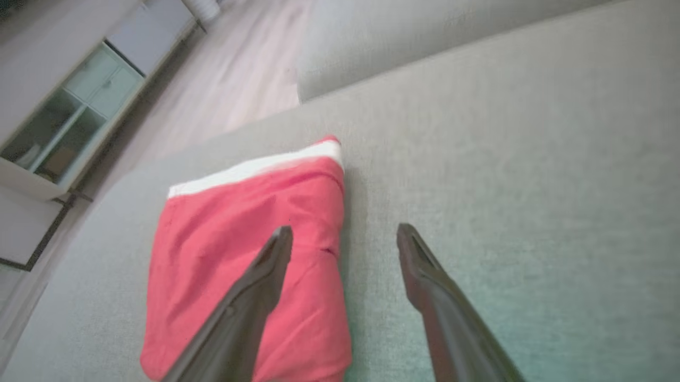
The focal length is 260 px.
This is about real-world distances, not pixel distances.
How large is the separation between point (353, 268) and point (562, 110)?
0.169m

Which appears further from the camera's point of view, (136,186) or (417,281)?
(136,186)

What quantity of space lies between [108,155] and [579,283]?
8.570 ft

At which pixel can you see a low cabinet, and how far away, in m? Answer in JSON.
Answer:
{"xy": [64, 106], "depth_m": 1.531}

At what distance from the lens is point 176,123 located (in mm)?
1584

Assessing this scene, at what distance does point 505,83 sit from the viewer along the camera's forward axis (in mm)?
195

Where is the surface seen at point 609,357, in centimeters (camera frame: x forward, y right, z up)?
(10.2, 11.2, -6.1)

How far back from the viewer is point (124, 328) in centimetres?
25.1

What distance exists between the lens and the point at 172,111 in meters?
1.740

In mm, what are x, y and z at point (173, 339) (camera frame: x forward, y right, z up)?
(166, -107, -82)

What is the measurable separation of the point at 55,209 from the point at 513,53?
7.801 feet

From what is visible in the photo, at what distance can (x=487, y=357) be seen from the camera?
56 mm

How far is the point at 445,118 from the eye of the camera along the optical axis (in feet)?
0.659

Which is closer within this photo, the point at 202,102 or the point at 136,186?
the point at 136,186

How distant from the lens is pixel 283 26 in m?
1.604

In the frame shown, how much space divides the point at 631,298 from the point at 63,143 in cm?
238.2

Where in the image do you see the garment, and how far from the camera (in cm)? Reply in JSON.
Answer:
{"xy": [234, 228], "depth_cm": 17.6}

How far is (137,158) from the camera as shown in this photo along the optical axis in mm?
1587

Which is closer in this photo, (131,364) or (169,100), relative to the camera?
(131,364)
